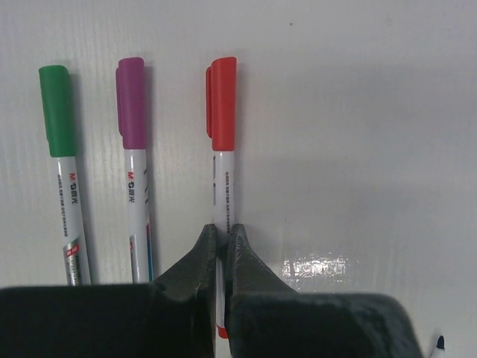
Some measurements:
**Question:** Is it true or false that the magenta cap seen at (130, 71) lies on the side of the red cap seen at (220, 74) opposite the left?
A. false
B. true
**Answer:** A

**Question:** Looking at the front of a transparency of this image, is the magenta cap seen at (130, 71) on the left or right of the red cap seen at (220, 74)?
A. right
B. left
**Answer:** B

